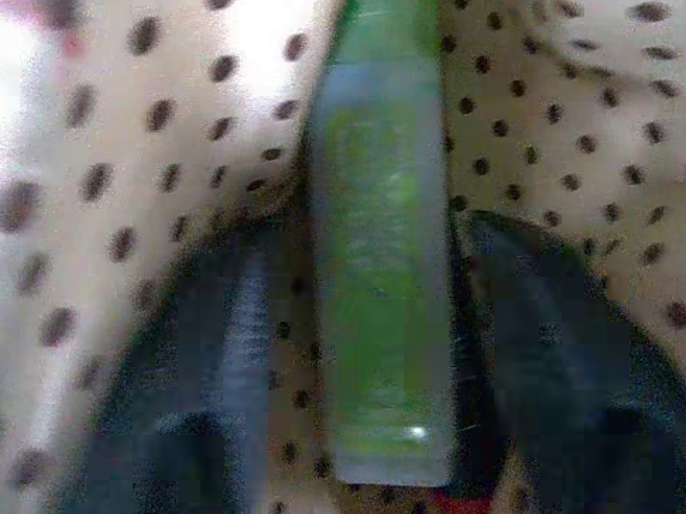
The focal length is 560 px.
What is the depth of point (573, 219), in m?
0.10
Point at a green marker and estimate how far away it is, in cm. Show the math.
Pixel: (381, 243)
Edges: (310, 181), (443, 176)
Size in the image = sqrt((443 - 310)**2 + (181 - 176)**2) = 133 px
Real size ~ 2.2 cm
Distance from the camera = focal length * real size / size in the image = 560 * 2.2 / 133 = 9.3 cm
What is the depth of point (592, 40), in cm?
8.8
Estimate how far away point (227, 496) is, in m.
0.06
